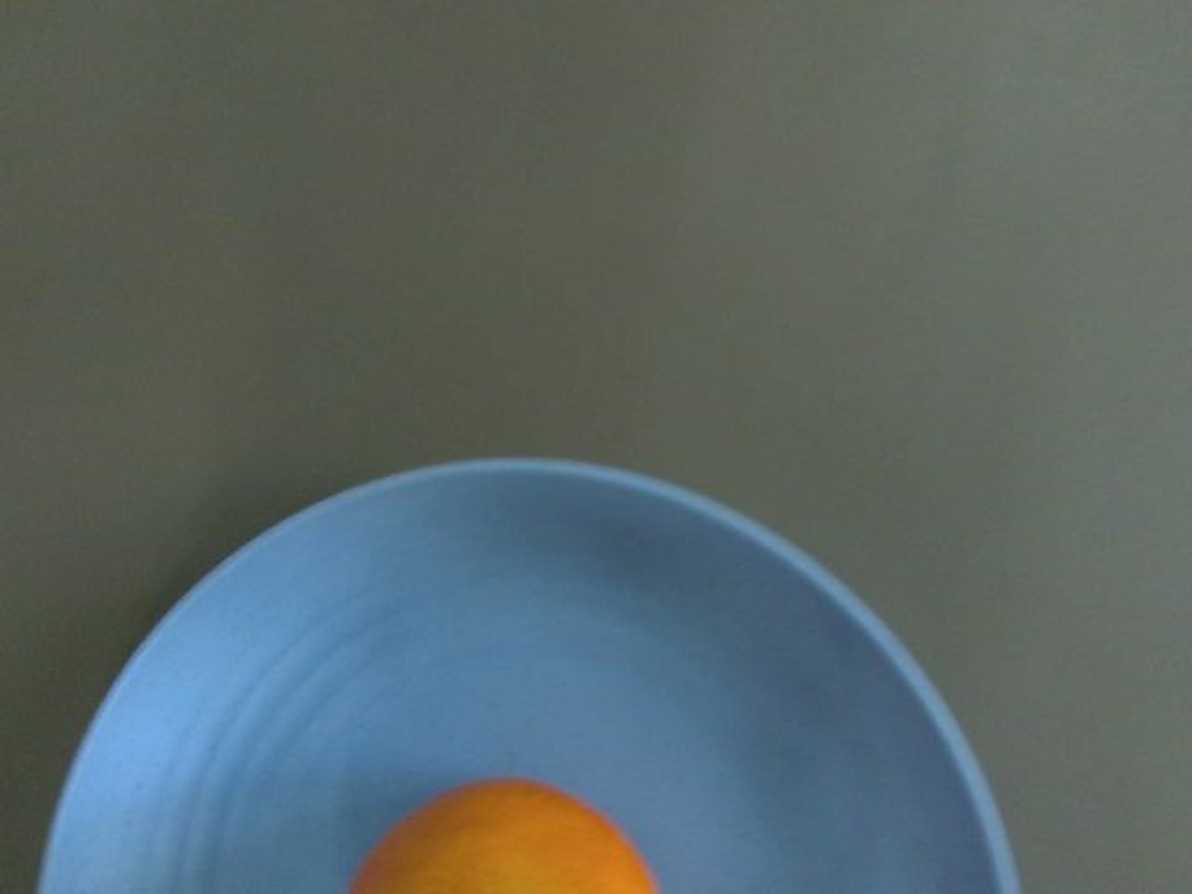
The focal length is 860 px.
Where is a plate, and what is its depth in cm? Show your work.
Position in the image: (582, 628)
Edge pixels: (120, 677), (924, 677)
Apparent size = 924 - 120 = 804 px
True size ≈ 18.9 cm
Distance = focal length * true size / apparent size = 860 * 18.9 / 804 = 20.2 cm
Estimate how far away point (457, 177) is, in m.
0.24
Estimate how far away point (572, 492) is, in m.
0.20
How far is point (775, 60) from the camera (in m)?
0.23
